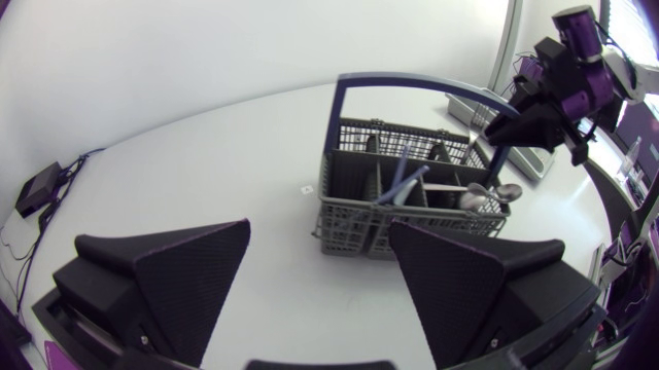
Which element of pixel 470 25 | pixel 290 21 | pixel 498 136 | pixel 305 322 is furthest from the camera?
pixel 470 25

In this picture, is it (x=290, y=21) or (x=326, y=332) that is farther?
(x=290, y=21)

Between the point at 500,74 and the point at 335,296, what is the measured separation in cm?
108.5

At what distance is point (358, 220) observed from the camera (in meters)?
0.24

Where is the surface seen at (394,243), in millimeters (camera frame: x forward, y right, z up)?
(110, 38, -38)

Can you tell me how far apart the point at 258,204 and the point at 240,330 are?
0.20 metres

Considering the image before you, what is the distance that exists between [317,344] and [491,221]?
9.58 inches

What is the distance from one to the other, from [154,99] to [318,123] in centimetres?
44.5

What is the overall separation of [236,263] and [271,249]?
21.7cm

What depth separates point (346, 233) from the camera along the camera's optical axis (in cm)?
25.6

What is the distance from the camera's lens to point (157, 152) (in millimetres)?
448

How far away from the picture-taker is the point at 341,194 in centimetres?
30.9

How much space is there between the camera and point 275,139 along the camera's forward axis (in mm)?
481

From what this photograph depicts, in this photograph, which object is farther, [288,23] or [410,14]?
[410,14]

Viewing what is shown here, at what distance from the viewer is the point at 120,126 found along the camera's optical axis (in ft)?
1.54

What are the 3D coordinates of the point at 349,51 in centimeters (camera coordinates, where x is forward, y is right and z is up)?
(67.5, 9.5, 36.9)

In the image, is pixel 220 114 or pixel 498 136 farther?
pixel 220 114

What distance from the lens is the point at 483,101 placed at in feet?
0.61

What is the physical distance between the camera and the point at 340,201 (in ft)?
0.73

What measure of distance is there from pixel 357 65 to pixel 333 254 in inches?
25.10

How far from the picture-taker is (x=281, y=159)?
17.09 inches

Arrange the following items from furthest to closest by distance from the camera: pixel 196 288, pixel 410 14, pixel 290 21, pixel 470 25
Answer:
pixel 470 25 > pixel 410 14 > pixel 290 21 > pixel 196 288

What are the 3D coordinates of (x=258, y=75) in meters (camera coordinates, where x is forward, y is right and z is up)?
(0.602, -0.170, 0.258)
